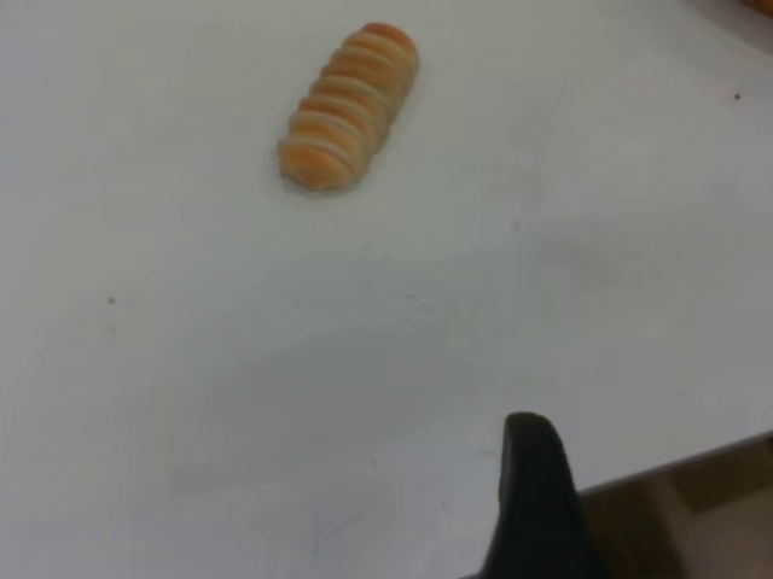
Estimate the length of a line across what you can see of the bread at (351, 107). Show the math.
Actual span ≈ 6.2 cm
Edges: (313, 85), (388, 129)
Span in the image = √((388 − 313)² + (129 − 85)²) = 87 px
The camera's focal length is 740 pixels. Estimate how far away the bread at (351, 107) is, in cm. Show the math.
Distance from the camera = focal length × actual span / span in the image = 740 × 6.2 / 87 = 52.7 cm
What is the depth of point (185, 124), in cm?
55.2
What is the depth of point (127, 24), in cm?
60.2
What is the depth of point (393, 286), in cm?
48.5
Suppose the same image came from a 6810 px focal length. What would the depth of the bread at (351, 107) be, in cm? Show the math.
Distance from the camera = focal length × actual span / span in the image = 6810 × 6.2 / 87 = 485.3 cm
